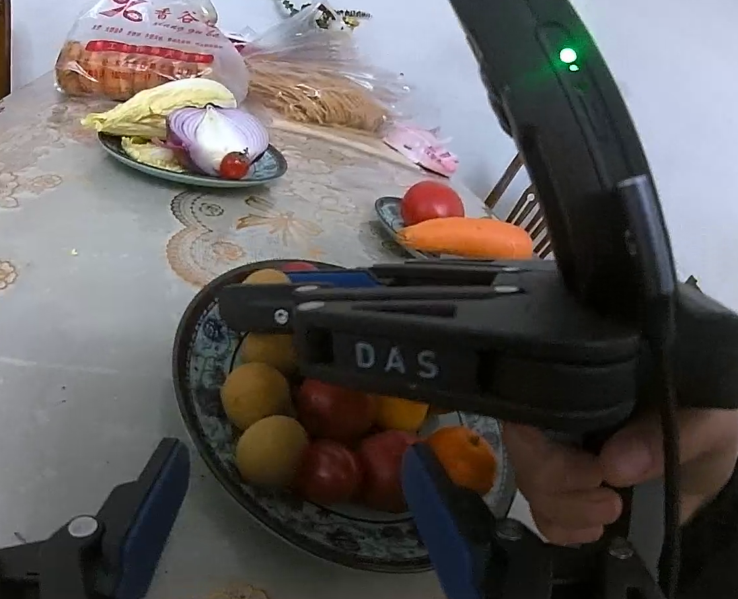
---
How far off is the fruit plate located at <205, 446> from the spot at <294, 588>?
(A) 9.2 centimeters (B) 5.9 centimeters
(B) 5.9 centimeters

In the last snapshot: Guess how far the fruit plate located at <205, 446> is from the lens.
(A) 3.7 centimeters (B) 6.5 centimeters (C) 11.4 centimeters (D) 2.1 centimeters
(C) 11.4 centimeters

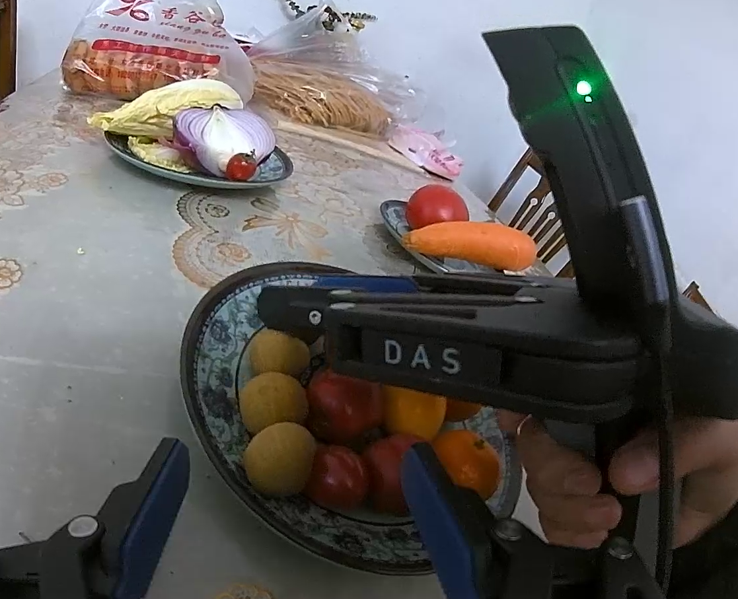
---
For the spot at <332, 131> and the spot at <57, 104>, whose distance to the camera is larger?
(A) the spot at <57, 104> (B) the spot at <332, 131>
(B) the spot at <332, 131>

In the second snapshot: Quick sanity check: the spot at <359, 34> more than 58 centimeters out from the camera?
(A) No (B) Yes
(B) Yes

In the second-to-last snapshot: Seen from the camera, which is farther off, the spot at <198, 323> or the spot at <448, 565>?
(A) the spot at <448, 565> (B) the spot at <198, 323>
(B) the spot at <198, 323>

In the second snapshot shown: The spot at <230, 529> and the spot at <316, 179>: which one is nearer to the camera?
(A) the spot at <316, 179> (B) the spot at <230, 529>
(B) the spot at <230, 529>

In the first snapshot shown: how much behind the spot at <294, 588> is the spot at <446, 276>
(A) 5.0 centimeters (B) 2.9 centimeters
(A) 5.0 centimeters

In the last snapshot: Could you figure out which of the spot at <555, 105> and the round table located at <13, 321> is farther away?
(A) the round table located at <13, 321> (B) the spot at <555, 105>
(A) the round table located at <13, 321>

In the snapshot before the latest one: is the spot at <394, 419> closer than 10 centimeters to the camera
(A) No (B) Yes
(A) No

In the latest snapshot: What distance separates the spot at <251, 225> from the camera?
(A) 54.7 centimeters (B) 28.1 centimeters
(B) 28.1 centimeters

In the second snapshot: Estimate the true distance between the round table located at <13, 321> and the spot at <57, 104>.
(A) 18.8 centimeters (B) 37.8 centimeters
(B) 37.8 centimeters

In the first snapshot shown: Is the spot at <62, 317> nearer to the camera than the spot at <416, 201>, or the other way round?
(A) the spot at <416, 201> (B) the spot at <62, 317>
(B) the spot at <62, 317>

